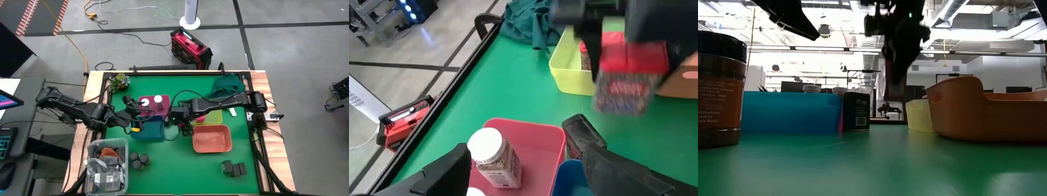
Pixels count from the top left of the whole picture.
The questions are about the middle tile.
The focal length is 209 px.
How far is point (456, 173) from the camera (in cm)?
8.2
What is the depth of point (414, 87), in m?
2.12
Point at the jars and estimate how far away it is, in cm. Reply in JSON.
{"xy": [491, 156], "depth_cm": 23.8}
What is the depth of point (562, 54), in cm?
40.1
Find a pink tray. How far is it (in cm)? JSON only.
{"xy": [547, 139], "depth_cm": 30.9}
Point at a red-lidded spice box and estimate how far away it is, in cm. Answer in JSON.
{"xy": [628, 76], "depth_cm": 22.7}
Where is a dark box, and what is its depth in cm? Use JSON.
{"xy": [576, 133], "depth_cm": 25.1}
